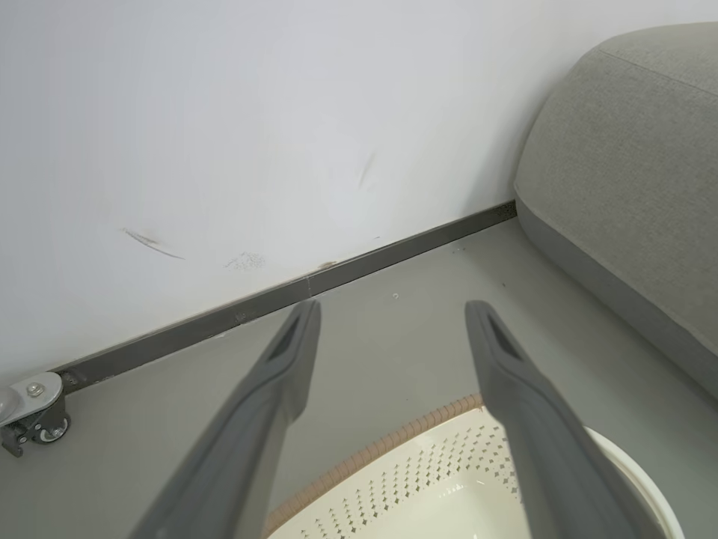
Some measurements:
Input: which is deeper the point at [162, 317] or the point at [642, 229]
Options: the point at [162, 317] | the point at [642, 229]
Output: the point at [162, 317]
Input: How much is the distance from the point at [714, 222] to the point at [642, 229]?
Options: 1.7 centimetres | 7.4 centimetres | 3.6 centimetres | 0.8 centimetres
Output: 7.4 centimetres
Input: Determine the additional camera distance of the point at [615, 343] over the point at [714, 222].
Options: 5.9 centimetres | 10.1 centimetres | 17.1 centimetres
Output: 17.1 centimetres
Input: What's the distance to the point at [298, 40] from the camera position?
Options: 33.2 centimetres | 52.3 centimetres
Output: 33.2 centimetres
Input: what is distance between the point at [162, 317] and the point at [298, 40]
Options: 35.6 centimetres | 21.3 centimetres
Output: 35.6 centimetres
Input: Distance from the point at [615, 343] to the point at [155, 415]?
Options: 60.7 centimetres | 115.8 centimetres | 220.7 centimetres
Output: 60.7 centimetres
